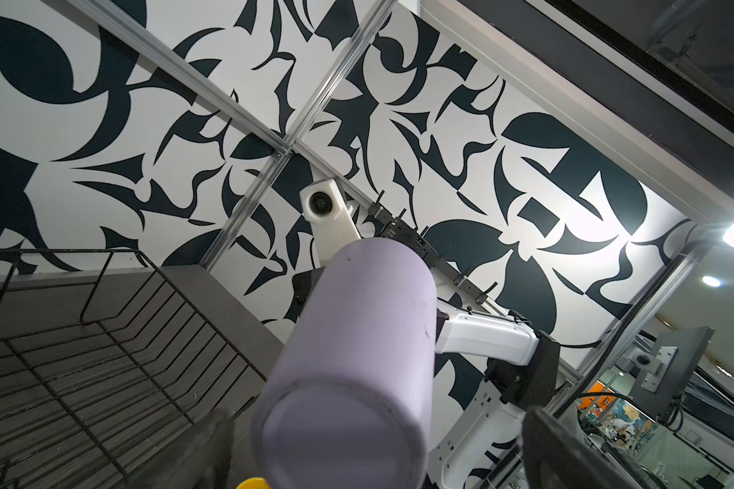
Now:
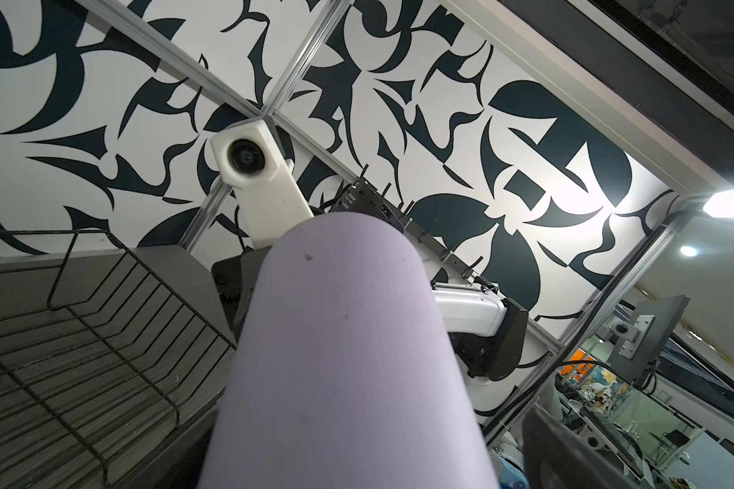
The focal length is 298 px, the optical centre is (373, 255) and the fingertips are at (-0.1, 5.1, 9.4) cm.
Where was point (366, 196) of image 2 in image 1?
[381, 220]
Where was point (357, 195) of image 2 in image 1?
[373, 219]
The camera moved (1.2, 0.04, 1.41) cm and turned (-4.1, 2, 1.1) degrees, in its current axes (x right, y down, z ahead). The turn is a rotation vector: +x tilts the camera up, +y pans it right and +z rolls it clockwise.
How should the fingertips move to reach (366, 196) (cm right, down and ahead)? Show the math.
In image 1: (381, 220)
Lens distortion: small
Corrected for the turn = (381, 220) rotated by (4.1, -2, -1.1) degrees = (370, 198)
Parallax in x = 370 - 366 = 4 px, too small to triangulate
Depth ~ 27.9 cm
Right of the camera ~ -0.7 cm
Down from the camera ~ -5.2 cm
From the fingertips = (right, down, depth) - fingertips = (-0.7, -5.2, 27.9) - (-0.1, 5.1, 9.4) = (-0.6, -10.3, 18.5) cm
Between the fingers? no
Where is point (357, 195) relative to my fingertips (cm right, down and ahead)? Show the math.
In image 1: (373, 219)
Lens distortion: small
Corrected for the turn = (373, 219) rotated by (4.1, -2, -1.1) degrees = (362, 197)
Parallax in x = 362 - 357 = 5 px, too small to triangulate
Depth ~ 27.9 cm
Right of the camera ~ -1.5 cm
Down from the camera ~ -5.3 cm
From the fingertips = (right, down, depth) - fingertips = (-1.5, -5.3, 27.9) - (-0.1, 5.1, 9.4) = (-1.4, -10.4, 18.5) cm
Between the fingers? no
